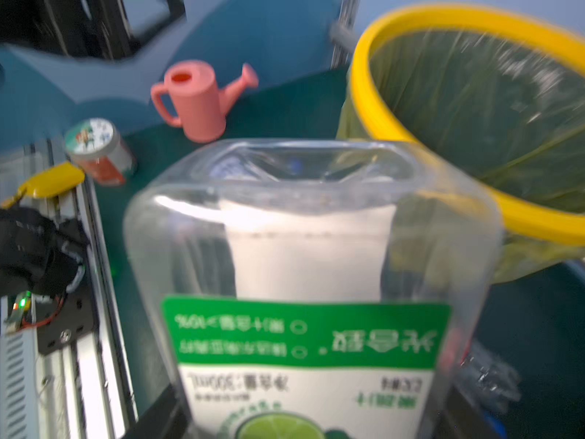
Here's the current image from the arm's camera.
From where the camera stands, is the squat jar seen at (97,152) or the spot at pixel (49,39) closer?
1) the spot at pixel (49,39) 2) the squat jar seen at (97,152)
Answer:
1)
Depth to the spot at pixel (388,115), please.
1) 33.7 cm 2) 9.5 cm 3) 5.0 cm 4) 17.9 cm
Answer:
4)
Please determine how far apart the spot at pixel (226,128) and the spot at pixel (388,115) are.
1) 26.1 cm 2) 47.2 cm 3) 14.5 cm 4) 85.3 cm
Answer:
2)
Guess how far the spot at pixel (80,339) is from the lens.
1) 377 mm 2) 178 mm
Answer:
1)
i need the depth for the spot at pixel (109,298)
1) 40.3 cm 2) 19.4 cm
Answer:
1)
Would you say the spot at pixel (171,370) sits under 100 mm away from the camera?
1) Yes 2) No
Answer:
1)
